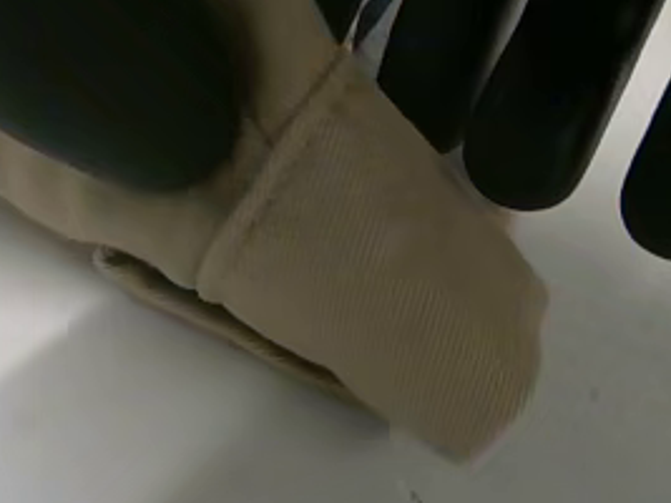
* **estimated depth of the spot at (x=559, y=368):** 158 millimetres
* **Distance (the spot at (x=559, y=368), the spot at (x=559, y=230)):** 34 millimetres
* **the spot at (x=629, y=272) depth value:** 176 millimetres
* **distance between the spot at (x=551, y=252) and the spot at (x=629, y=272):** 14 millimetres
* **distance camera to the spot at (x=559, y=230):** 182 millimetres
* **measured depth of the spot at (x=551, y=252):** 177 millimetres
